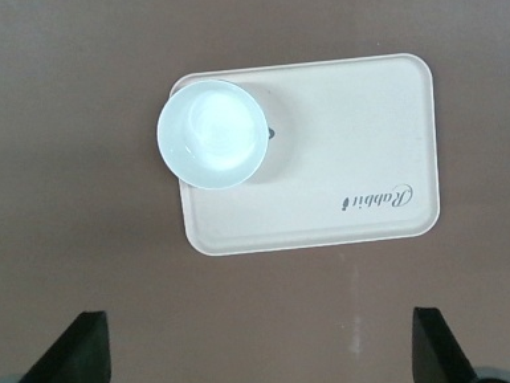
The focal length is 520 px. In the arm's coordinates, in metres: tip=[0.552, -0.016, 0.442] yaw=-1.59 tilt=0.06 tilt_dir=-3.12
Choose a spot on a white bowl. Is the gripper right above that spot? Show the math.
White bowl: at (213, 126)
Where the gripper would land: (286, 120)
Offset right in the image ≈ -0.083 m
Offset up in the image ≈ -0.003 m
Image right, in the arm's axes = (cos(yaw), sin(yaw)) = (cos(-1.59), sin(-1.59)) = (-0.019, -1.000)
Image up, in the arm's axes = (-sin(yaw), cos(yaw)) = (1.000, -0.019)
Move = offset right × image right + offset up × image up = -0.083 × (-0.019, -1.000) + (-0.003) × (1.000, -0.019) = (-0.001, 0.083) m
New position = tip + move = (0.552, -0.016) + (-0.001, 0.083) = (0.551, 0.067) m
Distance to move = √((-0.001)² + 0.083²) = 0.083 m
Lined up (within 0.02 m)? 0.083 ≥ 0.02, so no
